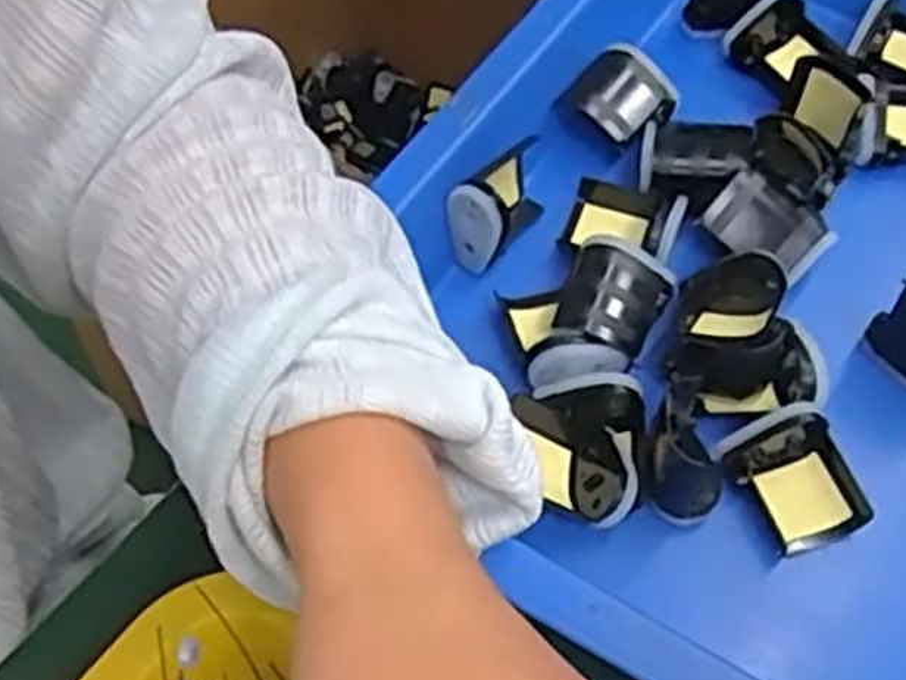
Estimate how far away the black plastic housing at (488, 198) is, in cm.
38.3
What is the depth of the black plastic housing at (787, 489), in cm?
34.5
